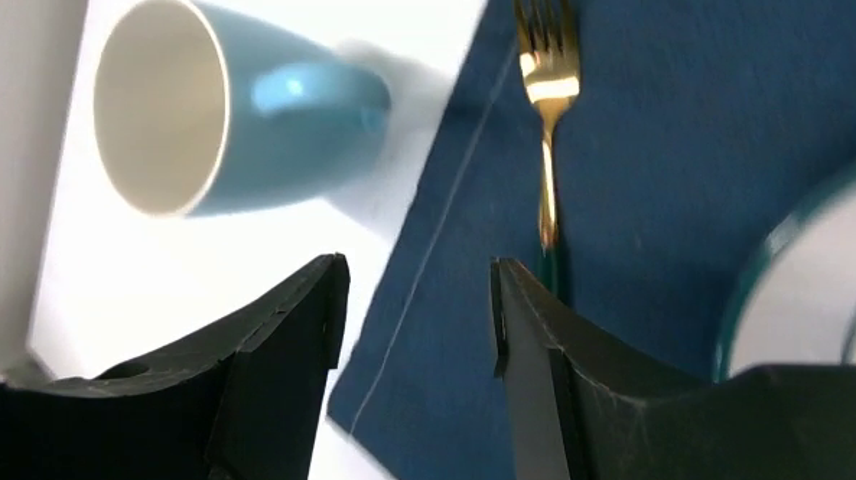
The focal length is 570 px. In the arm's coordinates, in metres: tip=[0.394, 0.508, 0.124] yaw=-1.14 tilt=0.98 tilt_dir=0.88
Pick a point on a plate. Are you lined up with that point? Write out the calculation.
Plate: at (807, 303)
Spot straight below the gripper: (550, 241)
Error right in the picture ≈ 0.088 m
Error up in the picture ≈ -0.014 m
Picture right, in the arm's axes = (cos(yaw), sin(yaw)) = (cos(-1.14), sin(-1.14)) = (0.418, -0.909)
Picture up, in the arm's axes = (-sin(yaw), cos(yaw)) = (0.909, 0.418)
Move = error right * picture right + error up * picture up = 0.088 * (0.418, -0.909) + (-0.014) * (0.909, 0.418) = (0.024, -0.086) m
New position = tip + move = (0.394, 0.508) + (0.024, -0.086) = (0.418, 0.422) m
Distance to move = sqrt(0.024^2 + (-0.086)^2) = 0.089 m
Lined up (within 0.02 m)? 0.089 >= 0.02, so no
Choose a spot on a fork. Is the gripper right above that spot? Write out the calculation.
Fork: at (547, 35)
Spot straight below the gripper: (550, 241)
Error right in the picture ≈ 0.000 m
Error up in the picture ≈ 0.083 m
Picture right, in the arm's axes = (cos(yaw), sin(yaw)) = (cos(-1.14), sin(-1.14)) = (0.418, -0.909)
Picture up, in the arm's axes = (-sin(yaw), cos(yaw)) = (0.909, 0.418)
Move = error right * picture right + error up * picture up = 0.000 * (0.418, -0.909) + 0.083 * (0.909, 0.418) = (0.075, 0.035) m
New position = tip + move = (0.394, 0.508) + (0.075, 0.035) = (0.469, 0.543) m
Distance to move = sqrt(0.075^2 + 0.035^2) = 0.083 m
Lined up (within 0.02 m)? 0.083 >= 0.02, so no
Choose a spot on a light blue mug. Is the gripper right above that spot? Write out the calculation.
Light blue mug: at (227, 114)
Spot straight below the gripper: (550, 241)
Error right in the picture ≈ -0.069 m
Error up in the picture ≈ 0.045 m
Picture right, in the arm's axes = (cos(yaw), sin(yaw)) = (cos(-1.14), sin(-1.14)) = (0.418, -0.909)
Picture up, in the arm's axes = (-sin(yaw), cos(yaw)) = (0.909, 0.418)
Move = error right * picture right + error up * picture up = -0.069 * (0.418, -0.909) + 0.045 * (0.909, 0.418) = (0.012, 0.082) m
New position = tip + move = (0.394, 0.508) + (0.012, 0.082) = (0.406, 0.590) m
Distance to move = sqrt(0.012^2 + 0.082^2) = 0.083 m
Lined up (within 0.02 m)? 0.083 >= 0.02, so no
